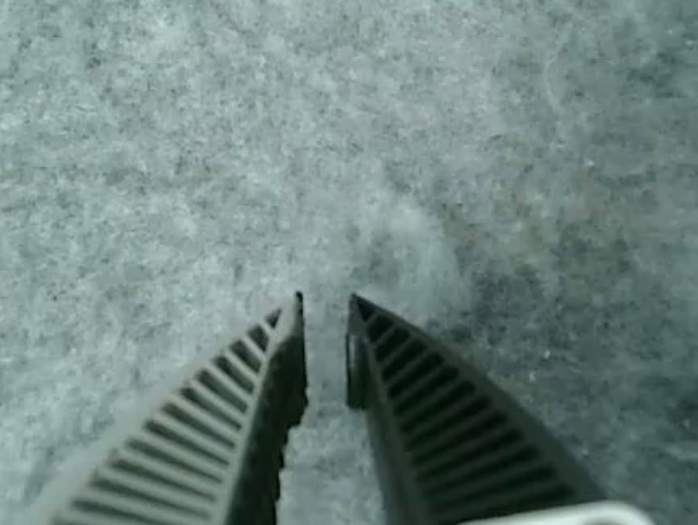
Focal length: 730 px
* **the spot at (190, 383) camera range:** 105 millimeters
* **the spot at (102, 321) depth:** 146 millimeters
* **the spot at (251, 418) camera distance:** 98 millimeters
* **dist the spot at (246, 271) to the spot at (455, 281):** 41 millimeters
